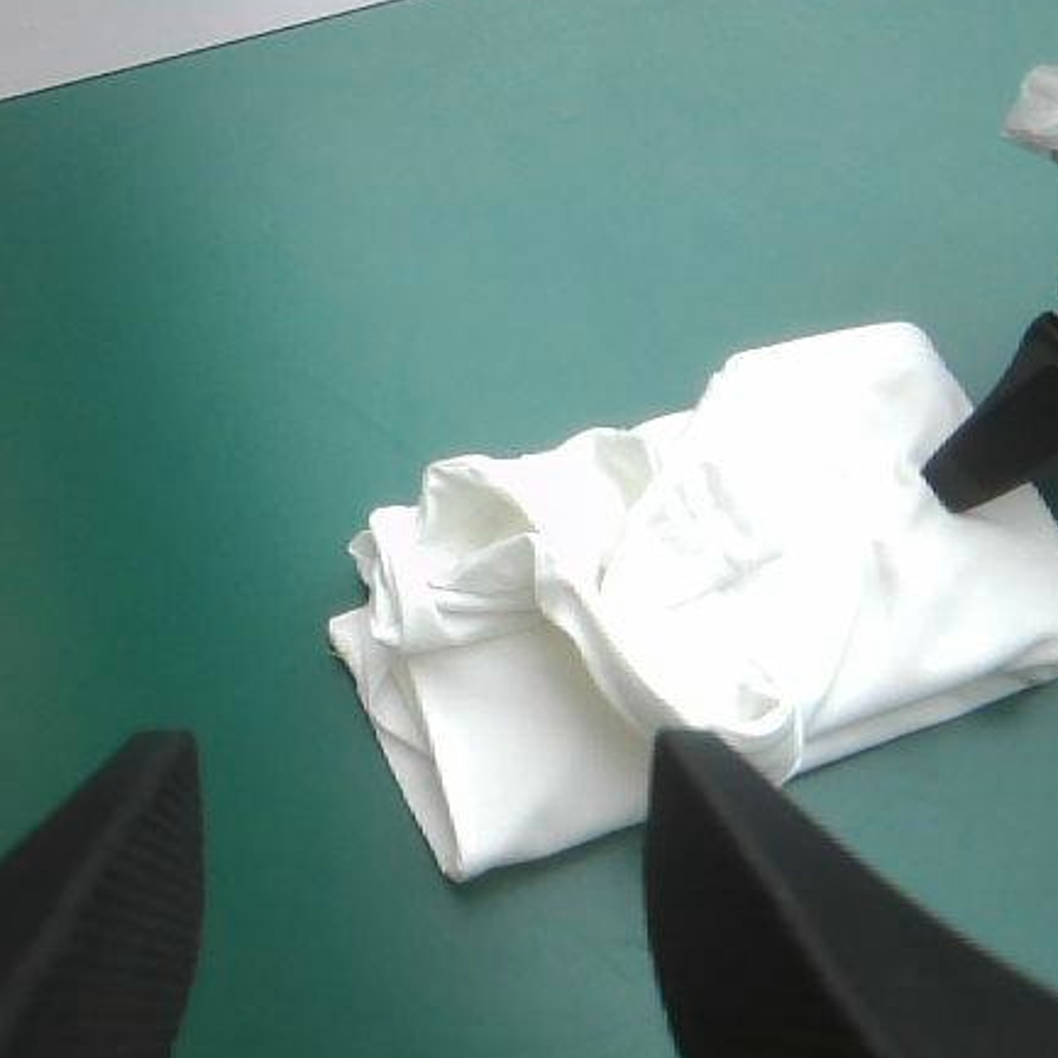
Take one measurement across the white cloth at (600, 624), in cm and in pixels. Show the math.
Actual size ≈ 23.4 cm
Opposite edges: (368, 708), (939, 503)
Size in pixels = √((939 - 368)² + (708 - 503)²) = 607 px
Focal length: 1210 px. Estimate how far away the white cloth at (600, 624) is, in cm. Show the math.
Depth = focal length · actual size / size in pixels = 1210 · 23.4 / 607 = 46.6 cm
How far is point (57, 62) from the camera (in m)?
0.641
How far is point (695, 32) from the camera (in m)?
0.616
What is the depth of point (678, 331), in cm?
53.4
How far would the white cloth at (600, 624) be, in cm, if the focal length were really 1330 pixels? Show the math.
Depth = focal length · actual size / size in pixels = 1330 · 23.4 / 607 = 51.3 cm
